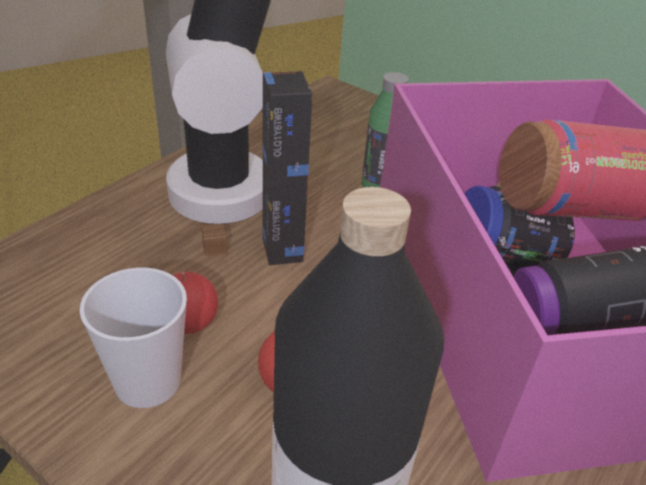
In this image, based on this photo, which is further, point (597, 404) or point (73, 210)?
point (73, 210)

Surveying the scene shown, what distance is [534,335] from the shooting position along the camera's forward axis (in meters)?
0.431

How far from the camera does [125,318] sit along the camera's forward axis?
1.868 feet

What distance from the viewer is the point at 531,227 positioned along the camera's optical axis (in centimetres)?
62.9

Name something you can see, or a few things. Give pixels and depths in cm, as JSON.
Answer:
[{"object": "bottle", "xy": [355, 356], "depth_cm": 29.4}, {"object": "block", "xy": [214, 239], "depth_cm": 71.0}, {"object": "jar", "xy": [575, 170], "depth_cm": 56.2}, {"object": "box", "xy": [285, 164], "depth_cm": 63.5}]

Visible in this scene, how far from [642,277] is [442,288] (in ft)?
0.575

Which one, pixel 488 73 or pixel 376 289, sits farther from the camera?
pixel 488 73

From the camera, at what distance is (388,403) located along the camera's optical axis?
0.304 meters

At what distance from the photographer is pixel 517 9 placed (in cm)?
90.6

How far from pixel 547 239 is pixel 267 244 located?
294 millimetres

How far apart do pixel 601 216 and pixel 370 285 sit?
40.5 cm

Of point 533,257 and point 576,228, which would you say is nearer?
point 533,257

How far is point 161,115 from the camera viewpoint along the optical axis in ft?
6.776

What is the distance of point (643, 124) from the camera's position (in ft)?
2.260

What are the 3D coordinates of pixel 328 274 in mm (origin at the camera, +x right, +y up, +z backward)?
(2, -15, -298)

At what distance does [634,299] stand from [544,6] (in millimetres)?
549

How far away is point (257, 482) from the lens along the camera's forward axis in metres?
0.513

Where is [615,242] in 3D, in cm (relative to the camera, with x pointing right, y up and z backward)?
(34.2, 0.0, -74.9)
